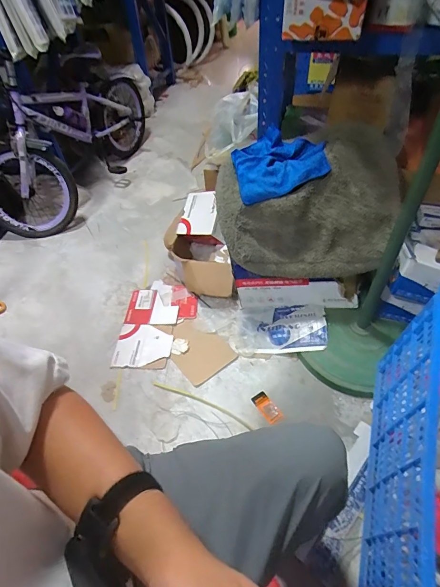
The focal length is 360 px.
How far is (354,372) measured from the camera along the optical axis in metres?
1.111

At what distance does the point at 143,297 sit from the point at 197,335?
0.277 m

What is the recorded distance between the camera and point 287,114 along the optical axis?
1.387 metres

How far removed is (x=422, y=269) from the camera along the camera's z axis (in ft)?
3.251

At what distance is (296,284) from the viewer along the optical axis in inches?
48.24

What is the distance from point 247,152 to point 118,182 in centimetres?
99.7

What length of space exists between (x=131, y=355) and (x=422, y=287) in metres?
0.941

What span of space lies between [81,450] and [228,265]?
101.7 cm

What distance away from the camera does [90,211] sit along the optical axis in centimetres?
172.2

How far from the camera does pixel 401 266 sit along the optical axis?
3.348 ft

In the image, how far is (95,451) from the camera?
0.319m

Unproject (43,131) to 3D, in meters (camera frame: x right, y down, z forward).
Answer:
(-0.727, -0.668, 1.478)

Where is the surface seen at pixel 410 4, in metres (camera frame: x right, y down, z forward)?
(0.431, -0.653, 0.810)

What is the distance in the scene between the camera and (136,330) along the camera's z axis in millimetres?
1305

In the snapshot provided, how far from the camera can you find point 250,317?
1292mm

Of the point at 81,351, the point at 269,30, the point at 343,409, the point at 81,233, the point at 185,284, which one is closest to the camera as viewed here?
the point at 269,30

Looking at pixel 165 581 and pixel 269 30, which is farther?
pixel 269 30

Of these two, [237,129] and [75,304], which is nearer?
[237,129]

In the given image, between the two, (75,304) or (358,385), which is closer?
(358,385)

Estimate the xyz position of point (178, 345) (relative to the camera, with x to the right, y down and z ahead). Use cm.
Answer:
(-14.5, 18.4, 126.6)

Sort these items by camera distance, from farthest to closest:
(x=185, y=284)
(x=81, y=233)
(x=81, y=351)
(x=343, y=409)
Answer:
(x=81, y=233)
(x=185, y=284)
(x=81, y=351)
(x=343, y=409)

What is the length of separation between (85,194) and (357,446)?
154.9 centimetres

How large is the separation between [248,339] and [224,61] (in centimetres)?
210.4
